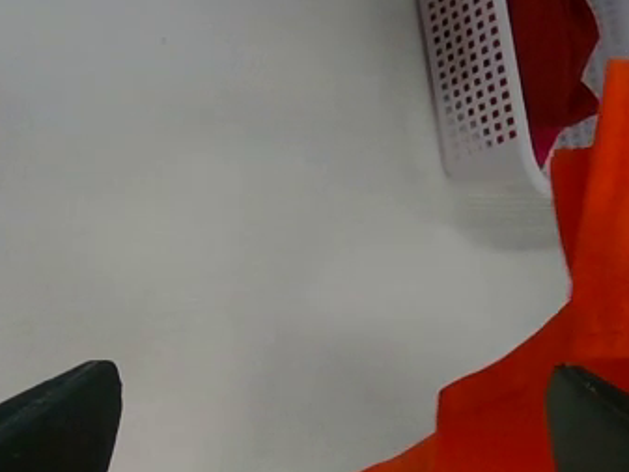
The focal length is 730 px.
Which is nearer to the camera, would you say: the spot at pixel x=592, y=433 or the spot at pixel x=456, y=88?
the spot at pixel x=592, y=433
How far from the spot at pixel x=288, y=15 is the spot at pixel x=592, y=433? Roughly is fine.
19 in
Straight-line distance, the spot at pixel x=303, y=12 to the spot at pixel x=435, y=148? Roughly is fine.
7 in
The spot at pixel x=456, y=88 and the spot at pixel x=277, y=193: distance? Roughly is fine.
8 in
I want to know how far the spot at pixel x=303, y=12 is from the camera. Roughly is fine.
22 in
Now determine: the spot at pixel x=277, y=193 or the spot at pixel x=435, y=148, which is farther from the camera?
the spot at pixel x=435, y=148
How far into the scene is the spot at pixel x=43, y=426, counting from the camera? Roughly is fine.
5 in
